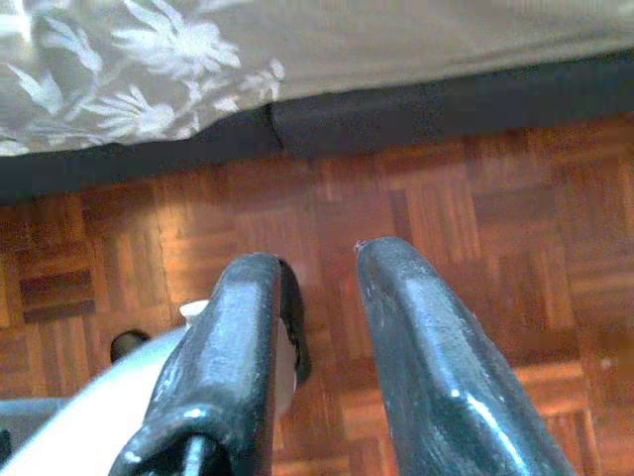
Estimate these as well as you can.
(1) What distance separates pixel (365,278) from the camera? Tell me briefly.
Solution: About 9.8 centimetres from the camera.
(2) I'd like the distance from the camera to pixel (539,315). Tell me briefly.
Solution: 66.5 centimetres.
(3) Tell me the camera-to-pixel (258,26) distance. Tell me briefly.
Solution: It's 30.1 centimetres away.
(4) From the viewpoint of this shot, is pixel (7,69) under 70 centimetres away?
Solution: Yes.
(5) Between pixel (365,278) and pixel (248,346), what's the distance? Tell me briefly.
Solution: roughly 4.4 centimetres
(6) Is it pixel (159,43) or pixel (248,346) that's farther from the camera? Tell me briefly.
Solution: It's pixel (159,43).
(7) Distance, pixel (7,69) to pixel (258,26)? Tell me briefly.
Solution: I get 18.7 centimetres.
